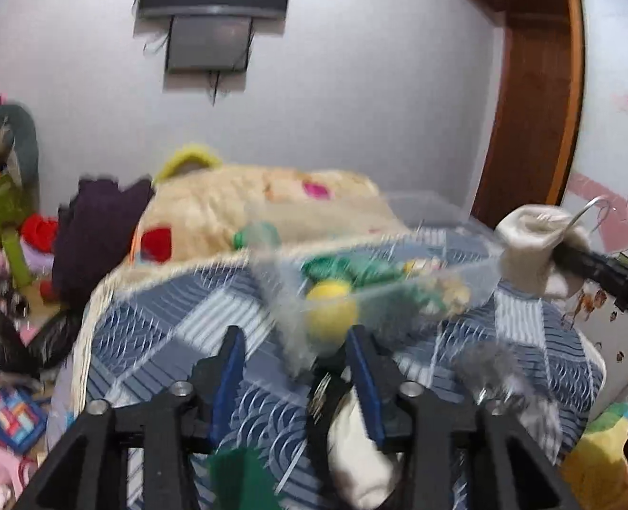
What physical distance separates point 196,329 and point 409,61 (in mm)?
1920

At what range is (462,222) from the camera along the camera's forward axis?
33.6 centimetres

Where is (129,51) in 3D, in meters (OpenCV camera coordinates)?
(-0.865, -0.991, 0.935)

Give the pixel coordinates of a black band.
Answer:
(359,462)

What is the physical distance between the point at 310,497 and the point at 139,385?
0.155 meters

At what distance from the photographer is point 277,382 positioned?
8.33 inches

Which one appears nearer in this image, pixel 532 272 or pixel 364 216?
pixel 532 272

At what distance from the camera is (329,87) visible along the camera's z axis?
1426mm

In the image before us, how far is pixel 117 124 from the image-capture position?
43.55 inches

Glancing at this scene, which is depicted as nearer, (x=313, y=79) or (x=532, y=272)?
(x=532, y=272)

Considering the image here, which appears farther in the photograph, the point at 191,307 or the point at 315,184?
the point at 315,184

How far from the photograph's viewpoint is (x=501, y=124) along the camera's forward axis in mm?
1788

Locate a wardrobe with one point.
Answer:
(535, 110)

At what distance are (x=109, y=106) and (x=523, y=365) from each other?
1684 mm

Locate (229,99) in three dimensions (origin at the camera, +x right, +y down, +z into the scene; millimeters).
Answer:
(-413, -783, 1279)

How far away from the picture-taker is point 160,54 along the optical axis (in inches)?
40.01

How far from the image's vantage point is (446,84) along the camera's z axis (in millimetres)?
1646

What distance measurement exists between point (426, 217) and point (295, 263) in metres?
0.202

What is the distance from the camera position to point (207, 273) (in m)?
0.318
